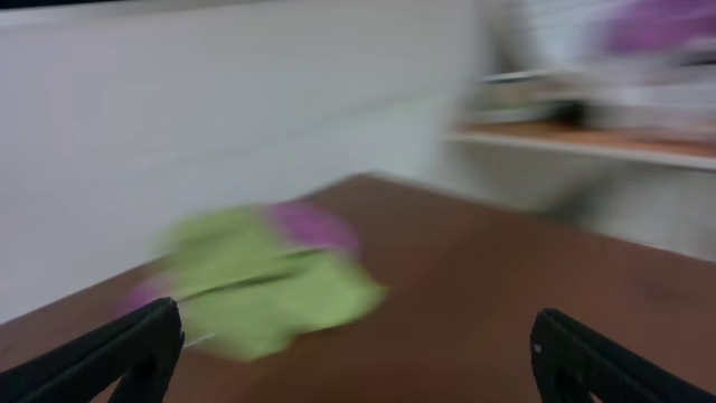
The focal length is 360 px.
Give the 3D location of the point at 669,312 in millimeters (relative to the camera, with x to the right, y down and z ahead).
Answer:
(285, 102, 325)

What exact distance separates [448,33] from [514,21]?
0.214 meters

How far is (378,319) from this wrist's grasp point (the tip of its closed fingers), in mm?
300

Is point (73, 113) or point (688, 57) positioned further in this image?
point (688, 57)

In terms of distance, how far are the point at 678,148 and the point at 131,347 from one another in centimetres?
85.7

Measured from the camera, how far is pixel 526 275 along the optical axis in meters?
0.404

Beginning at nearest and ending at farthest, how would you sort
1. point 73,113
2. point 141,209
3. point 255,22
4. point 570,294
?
point 570,294, point 73,113, point 141,209, point 255,22

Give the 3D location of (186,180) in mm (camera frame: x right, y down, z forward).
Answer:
(-285, -33, 613)

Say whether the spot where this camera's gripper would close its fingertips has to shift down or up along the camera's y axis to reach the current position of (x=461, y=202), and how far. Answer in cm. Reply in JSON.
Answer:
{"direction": "up", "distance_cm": 3.1}

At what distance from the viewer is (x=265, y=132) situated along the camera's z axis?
26.85 inches

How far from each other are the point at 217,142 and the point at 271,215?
19.8 centimetres

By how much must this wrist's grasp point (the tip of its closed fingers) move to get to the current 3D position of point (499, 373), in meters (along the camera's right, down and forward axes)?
(0.120, 0.108, 0.203)

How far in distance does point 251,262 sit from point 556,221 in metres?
0.412

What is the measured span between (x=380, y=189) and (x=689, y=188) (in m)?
0.666

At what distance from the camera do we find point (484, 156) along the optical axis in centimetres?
105.9

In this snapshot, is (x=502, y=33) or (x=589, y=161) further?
(x=502, y=33)

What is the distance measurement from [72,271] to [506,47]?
44.40 inches

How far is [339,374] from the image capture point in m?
0.324

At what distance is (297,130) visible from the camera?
0.720 meters

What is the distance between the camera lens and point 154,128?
22.41 inches

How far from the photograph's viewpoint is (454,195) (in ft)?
2.067

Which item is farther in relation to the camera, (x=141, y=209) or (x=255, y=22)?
(x=255, y=22)

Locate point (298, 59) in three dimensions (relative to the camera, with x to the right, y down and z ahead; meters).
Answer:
(-0.108, -0.267, 0.691)

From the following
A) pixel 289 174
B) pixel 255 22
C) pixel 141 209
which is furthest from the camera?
pixel 289 174

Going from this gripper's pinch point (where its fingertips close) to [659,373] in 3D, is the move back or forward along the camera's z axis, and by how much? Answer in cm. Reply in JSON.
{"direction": "back", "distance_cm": 3.2}

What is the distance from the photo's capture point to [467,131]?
96.2cm

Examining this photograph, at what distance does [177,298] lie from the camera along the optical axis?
424 millimetres
